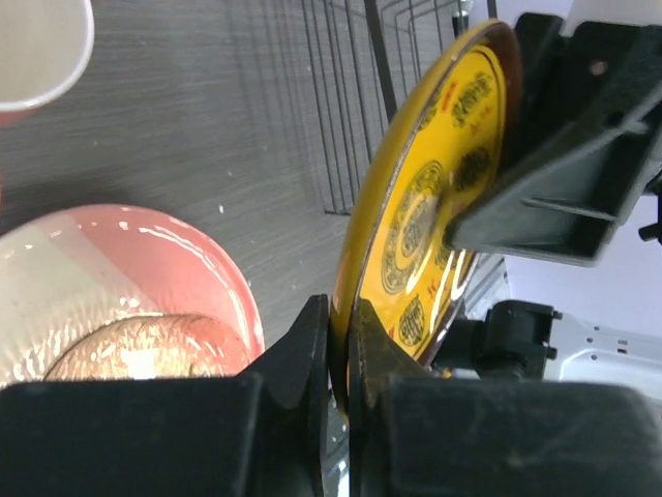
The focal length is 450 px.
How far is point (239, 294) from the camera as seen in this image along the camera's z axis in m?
0.330

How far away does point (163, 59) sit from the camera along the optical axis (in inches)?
11.96

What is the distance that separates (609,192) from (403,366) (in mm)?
157

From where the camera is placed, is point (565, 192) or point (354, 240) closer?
point (354, 240)

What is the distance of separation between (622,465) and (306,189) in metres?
0.388

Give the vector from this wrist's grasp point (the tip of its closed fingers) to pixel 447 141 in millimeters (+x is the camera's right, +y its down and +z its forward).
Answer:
(44, -60, 20)

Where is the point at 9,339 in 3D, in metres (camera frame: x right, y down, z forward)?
(-0.161, 0.045, 0.226)

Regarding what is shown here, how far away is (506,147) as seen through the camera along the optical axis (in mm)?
211

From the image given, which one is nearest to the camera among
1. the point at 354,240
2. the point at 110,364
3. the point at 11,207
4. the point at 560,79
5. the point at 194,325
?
the point at 354,240

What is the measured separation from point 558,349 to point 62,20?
1.564ft

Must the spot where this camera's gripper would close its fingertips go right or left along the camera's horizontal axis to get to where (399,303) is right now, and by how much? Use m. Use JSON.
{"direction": "right", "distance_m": 0.027}

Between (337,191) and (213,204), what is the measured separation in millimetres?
149

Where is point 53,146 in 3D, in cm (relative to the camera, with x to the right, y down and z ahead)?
(-15.4, -5.6, 25.0)

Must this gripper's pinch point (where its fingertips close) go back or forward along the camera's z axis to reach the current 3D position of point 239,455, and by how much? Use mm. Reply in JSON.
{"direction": "back", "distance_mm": 114}

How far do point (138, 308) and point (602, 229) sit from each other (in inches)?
10.11

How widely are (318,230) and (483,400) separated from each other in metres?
0.389

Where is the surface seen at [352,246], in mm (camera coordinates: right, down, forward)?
(5, 0, 112)

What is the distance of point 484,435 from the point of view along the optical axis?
0.103ft

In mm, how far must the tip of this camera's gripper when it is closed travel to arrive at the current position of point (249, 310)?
198

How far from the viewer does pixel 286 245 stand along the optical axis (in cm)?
38.6

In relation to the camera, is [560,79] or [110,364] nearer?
[560,79]

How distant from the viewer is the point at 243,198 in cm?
35.3

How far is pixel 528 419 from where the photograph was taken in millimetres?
32

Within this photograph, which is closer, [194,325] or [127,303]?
[127,303]

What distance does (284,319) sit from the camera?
1.254 feet

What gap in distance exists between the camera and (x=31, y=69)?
17.9 centimetres

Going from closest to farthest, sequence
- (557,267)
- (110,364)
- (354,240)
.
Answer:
(354,240)
(110,364)
(557,267)
